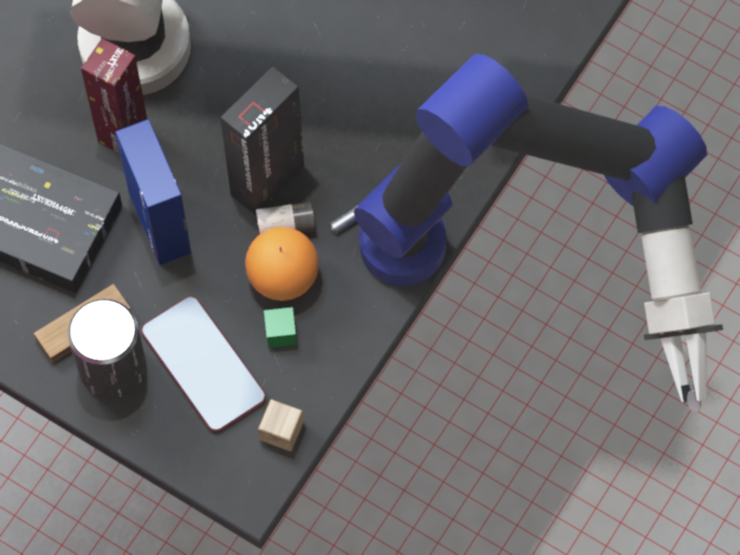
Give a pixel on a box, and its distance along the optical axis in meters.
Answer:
(263, 140), 2.827 meters

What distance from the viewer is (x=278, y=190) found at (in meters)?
2.97

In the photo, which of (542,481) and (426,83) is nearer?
(426,83)

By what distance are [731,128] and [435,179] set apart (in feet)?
4.29

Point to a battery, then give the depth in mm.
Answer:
(287,217), 2928 mm

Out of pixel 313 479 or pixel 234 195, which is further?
pixel 313 479

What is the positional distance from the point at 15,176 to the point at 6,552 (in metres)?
0.84

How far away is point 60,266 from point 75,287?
3.0 cm

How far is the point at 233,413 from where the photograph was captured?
286.6 centimetres

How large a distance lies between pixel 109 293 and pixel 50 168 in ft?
0.52

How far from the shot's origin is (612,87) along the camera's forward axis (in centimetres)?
388.7

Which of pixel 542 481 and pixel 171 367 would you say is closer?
pixel 171 367

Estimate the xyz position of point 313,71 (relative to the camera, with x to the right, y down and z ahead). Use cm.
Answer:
(-6.5, -23.4, 303.4)

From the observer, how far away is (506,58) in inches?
119.64

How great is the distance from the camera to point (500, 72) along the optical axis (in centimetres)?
248.0

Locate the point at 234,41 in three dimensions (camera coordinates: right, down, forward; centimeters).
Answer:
(-15.5, -27.0, 305.0)

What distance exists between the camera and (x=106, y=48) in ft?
9.32

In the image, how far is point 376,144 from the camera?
3.00 metres

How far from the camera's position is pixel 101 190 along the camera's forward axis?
2.94m
